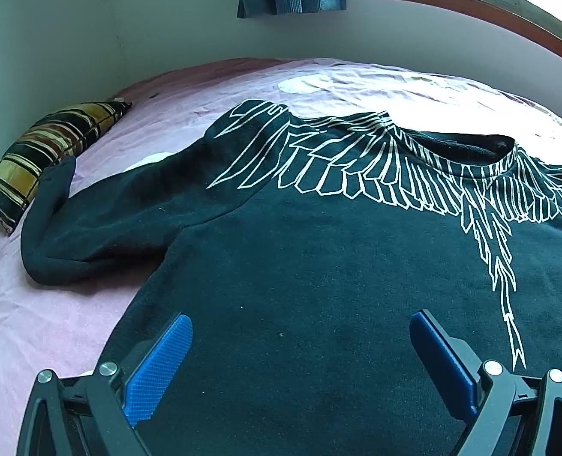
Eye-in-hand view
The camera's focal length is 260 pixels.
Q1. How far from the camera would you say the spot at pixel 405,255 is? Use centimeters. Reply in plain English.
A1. From the viewpoint of this photo, the spot at pixel 405,255 is 17.9 cm away.

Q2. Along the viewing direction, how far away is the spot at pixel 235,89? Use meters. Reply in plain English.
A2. The spot at pixel 235,89 lies at roughly 0.467 m from the camera.

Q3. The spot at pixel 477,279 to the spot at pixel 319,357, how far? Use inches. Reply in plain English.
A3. The direct distance between the spot at pixel 477,279 and the spot at pixel 319,357 works out to 5.2 in.

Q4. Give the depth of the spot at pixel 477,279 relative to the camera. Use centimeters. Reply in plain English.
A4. The spot at pixel 477,279 sits 15.7 cm from the camera.

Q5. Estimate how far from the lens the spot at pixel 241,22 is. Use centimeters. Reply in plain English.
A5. The spot at pixel 241,22 appears at a camera distance of 61.3 cm.

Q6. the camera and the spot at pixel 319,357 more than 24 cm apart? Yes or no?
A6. No.

